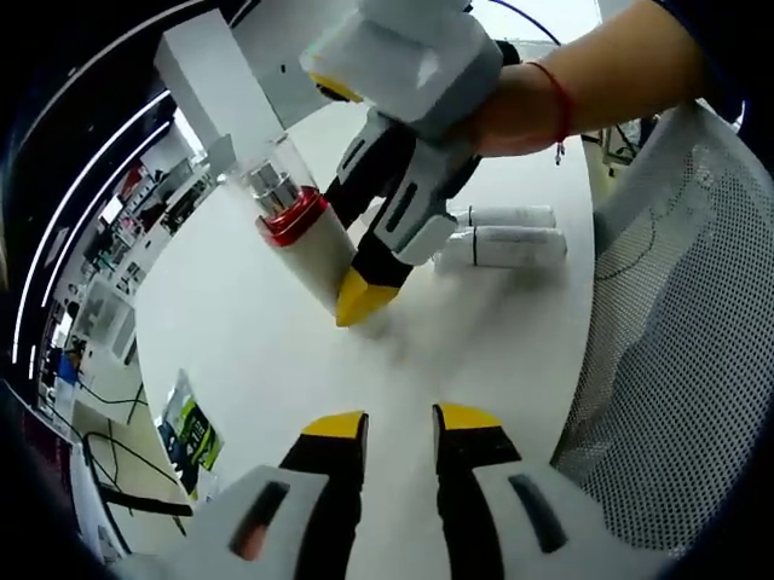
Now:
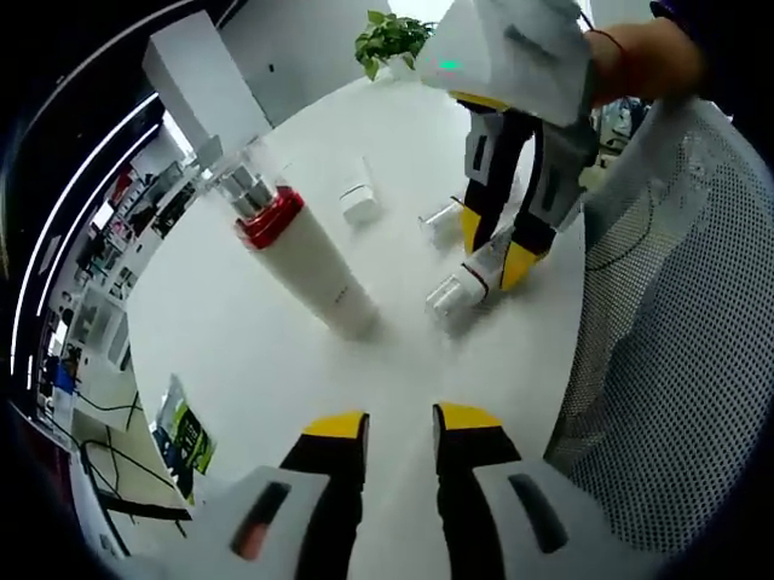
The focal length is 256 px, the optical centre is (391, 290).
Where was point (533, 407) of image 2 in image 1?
[540, 411]
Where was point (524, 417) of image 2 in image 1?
[530, 422]
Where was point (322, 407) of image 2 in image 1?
[332, 406]
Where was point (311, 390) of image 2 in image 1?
[321, 390]
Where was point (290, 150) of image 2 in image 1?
[303, 152]
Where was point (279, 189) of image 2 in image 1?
[303, 188]
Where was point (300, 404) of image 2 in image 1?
[310, 402]
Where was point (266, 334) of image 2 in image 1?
[277, 332]
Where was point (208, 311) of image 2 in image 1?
[218, 307]
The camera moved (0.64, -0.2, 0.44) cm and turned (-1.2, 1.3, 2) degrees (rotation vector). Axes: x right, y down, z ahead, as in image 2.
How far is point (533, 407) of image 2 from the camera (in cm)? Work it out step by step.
Match in image 1: (540, 411)
Lens distortion: too large to triangulate
Depth ≈ 14.1 cm
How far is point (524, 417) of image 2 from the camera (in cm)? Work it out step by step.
Match in image 1: (530, 422)
Lens distortion: too large to triangulate
Depth ≈ 14.0 cm
